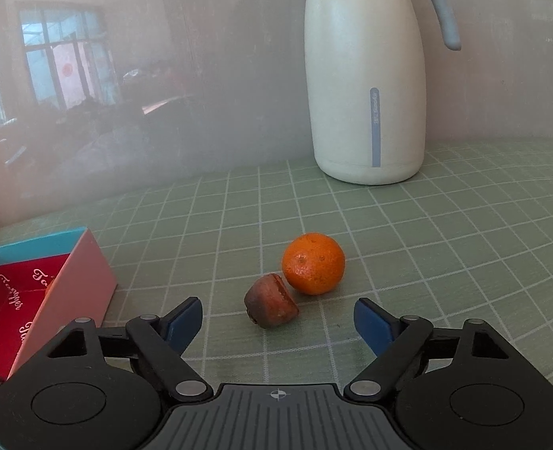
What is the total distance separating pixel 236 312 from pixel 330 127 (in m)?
0.197

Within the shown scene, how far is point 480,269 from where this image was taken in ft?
0.588

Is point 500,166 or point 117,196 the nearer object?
point 500,166

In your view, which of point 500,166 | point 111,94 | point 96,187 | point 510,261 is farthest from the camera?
point 96,187

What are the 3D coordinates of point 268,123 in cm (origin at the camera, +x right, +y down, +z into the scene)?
(-1.1, -13.8, 38.6)

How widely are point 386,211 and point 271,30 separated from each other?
265mm

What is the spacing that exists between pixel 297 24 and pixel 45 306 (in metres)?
0.389

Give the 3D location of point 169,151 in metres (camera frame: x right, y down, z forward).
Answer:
(-0.154, -0.105, 0.398)

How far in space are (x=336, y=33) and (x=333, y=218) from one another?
173mm

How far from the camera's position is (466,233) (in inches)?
8.40

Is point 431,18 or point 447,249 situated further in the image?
point 431,18

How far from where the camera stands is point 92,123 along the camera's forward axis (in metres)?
0.364

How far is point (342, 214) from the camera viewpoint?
264 millimetres

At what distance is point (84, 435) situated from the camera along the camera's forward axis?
3.7 cm

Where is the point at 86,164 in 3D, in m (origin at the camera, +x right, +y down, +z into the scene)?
(-0.301, -0.098, 0.395)

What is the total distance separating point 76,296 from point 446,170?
380 mm

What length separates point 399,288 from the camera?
18.3cm

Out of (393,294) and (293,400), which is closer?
(293,400)

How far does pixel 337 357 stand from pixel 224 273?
0.109m

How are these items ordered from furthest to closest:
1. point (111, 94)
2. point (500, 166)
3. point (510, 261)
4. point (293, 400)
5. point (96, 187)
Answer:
point (96, 187) → point (111, 94) → point (500, 166) → point (510, 261) → point (293, 400)

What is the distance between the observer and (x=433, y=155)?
0.342 m

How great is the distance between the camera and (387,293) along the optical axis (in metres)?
0.181

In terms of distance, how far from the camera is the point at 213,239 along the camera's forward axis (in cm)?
26.3
